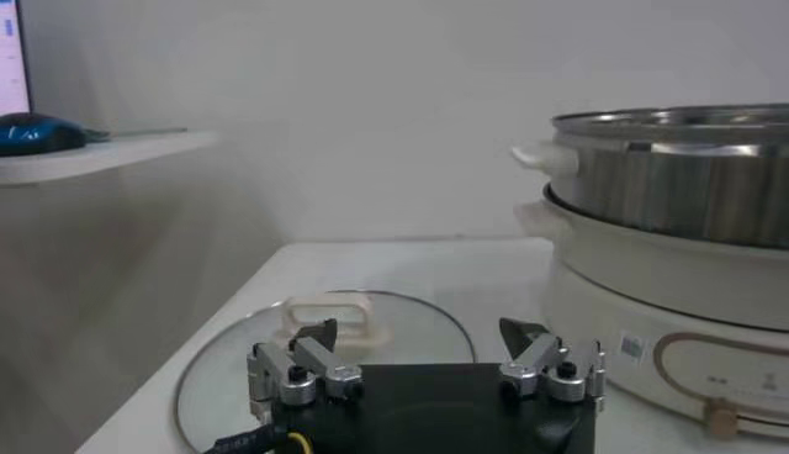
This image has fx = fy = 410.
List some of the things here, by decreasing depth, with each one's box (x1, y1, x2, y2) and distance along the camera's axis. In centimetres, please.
1. blue computer mouse: [0, 114, 88, 157], 36.9 cm
2. white shelf: [0, 132, 218, 186], 36.7 cm
3. glass pot lid: [174, 291, 476, 453], 34.9 cm
4. white electric cooker: [517, 191, 789, 438], 28.3 cm
5. stainless steel steamer pot: [513, 104, 789, 249], 25.0 cm

